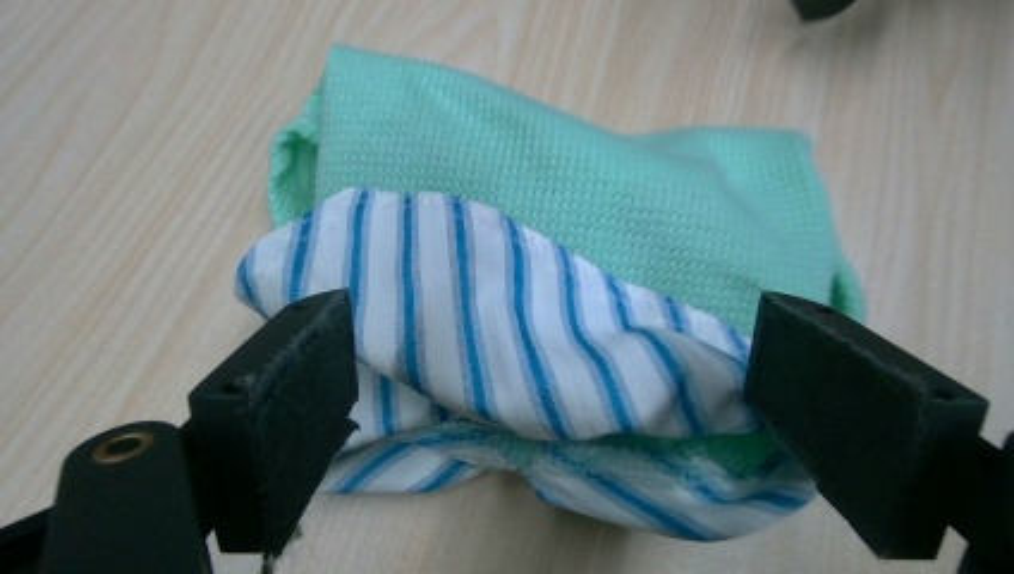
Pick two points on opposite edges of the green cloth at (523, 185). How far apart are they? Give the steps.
Real span ≈ 16.9 cm
Endpoints: (277, 138), (838, 245)
Apparent span = √((838 − 277)² + (245 − 138)²) = 571 px
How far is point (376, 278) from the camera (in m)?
0.13
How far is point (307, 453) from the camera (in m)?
0.08
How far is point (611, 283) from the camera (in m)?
0.13
